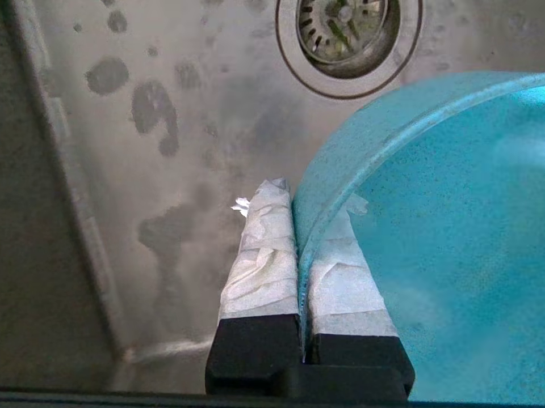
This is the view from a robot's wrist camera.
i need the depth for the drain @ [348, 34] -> 11.6 inches
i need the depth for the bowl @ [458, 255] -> 7.5 inches
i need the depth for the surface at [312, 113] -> 12.0 inches
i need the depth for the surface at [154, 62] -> 10.5 inches
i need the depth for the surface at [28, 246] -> 8.4 inches
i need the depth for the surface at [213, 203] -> 12.1 inches
